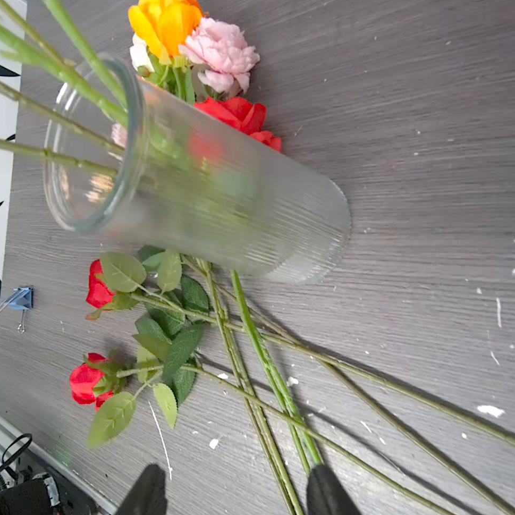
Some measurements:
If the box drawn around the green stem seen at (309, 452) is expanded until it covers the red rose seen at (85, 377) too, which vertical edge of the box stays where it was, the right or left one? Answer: right
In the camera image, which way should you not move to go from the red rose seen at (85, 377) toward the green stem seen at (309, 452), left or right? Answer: left
